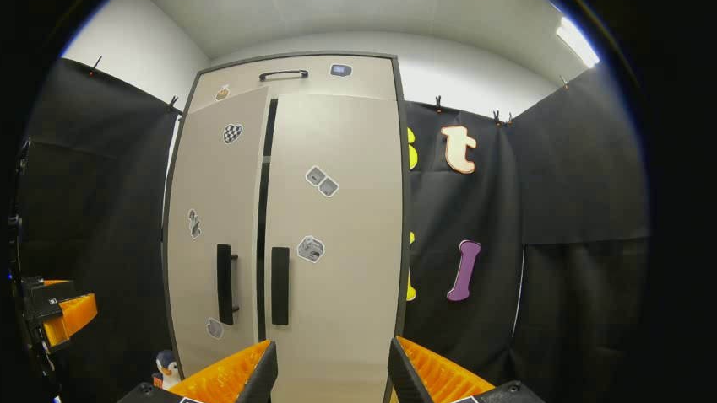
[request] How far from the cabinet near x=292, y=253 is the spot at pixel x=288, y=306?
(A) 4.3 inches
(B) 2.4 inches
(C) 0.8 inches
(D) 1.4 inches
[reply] (A) 4.3 inches
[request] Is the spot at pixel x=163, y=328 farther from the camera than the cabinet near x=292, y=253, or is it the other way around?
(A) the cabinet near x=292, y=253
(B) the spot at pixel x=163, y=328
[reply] (B) the spot at pixel x=163, y=328
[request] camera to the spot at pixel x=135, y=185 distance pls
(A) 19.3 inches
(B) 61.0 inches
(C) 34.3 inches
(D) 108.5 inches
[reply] (C) 34.3 inches
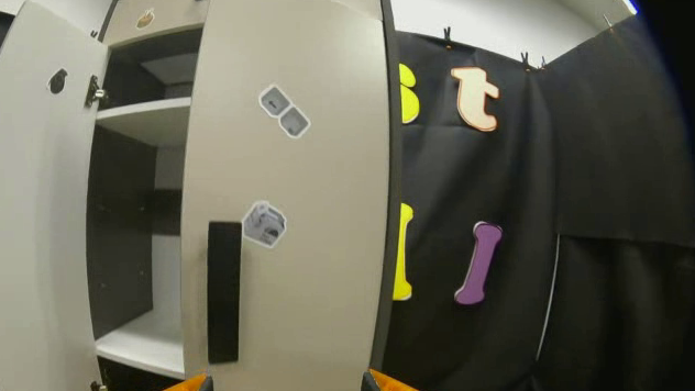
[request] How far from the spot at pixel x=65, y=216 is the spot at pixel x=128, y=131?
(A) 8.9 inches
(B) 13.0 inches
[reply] (A) 8.9 inches
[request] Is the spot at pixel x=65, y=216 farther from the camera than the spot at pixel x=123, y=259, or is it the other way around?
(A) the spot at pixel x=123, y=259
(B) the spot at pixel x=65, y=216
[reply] (A) the spot at pixel x=123, y=259
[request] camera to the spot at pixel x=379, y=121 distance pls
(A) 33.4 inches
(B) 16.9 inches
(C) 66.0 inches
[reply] (B) 16.9 inches
